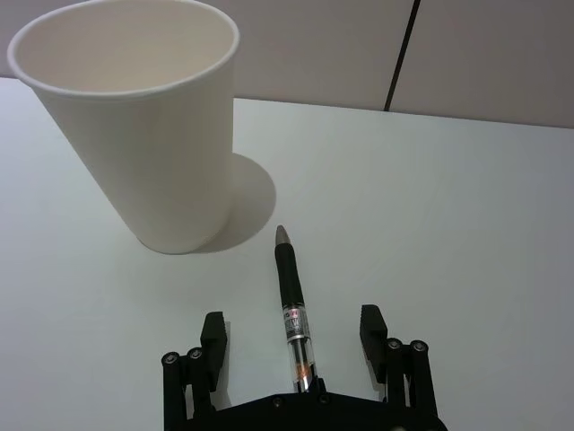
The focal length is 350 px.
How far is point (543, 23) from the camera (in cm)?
25.0
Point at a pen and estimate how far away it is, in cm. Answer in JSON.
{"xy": [290, 286], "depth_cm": 18.6}
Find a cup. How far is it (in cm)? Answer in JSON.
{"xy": [132, 75], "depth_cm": 18.7}
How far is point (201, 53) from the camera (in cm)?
18.1
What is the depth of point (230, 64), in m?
0.142
